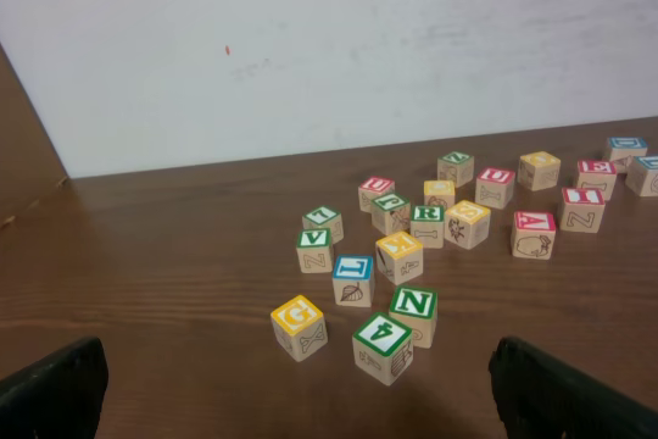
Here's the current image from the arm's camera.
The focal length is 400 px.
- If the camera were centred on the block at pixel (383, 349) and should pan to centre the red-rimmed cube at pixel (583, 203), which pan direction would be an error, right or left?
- left
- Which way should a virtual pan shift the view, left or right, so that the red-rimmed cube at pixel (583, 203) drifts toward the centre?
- right
